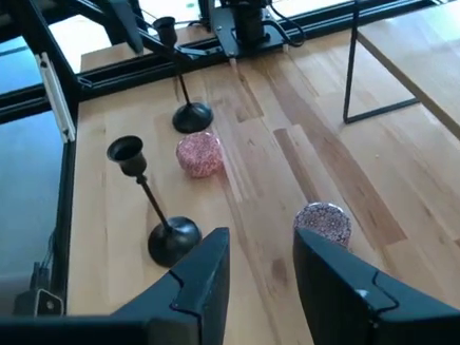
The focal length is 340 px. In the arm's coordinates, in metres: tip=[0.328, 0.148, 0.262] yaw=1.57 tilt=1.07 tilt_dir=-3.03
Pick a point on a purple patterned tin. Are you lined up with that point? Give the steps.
Purple patterned tin: pixel (323, 221)
Where the gripper would land, going straight down: below the image
Gap right in the image ≈ 0.040 m
Gap up in the image ≈ 0.155 m
Image right, in the arm's axes = (cos(yaw), sin(yaw)) = (cos(1.57), sin(1.57)) = (0.001, 1.000)
Image up, in the arm's axes = (-sin(yaw), cos(yaw)) = (-1.000, 0.001)
Move = gap right * image right + gap up * image up = 0.040 * (0.001, 1.000) + 0.155 * (-1.000, 0.001) = (-0.155, 0.040) m
Target = tip + move = (0.328, 0.148) + (-0.155, 0.040) = (0.173, 0.188) m
Length of the move = sqrt((-0.155)^2 + 0.040^2) = 0.160 m
Lined up (within 0.02 m)? 0.160 >= 0.02, so no
